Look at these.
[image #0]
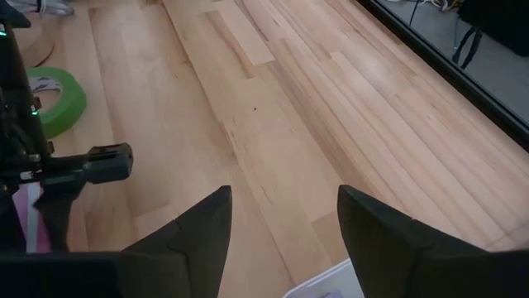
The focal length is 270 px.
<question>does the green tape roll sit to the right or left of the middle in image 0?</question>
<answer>left</answer>
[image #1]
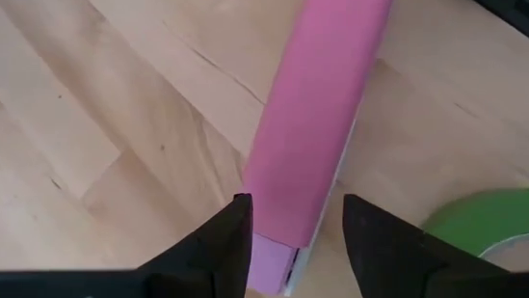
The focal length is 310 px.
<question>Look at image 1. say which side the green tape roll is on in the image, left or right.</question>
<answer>right</answer>
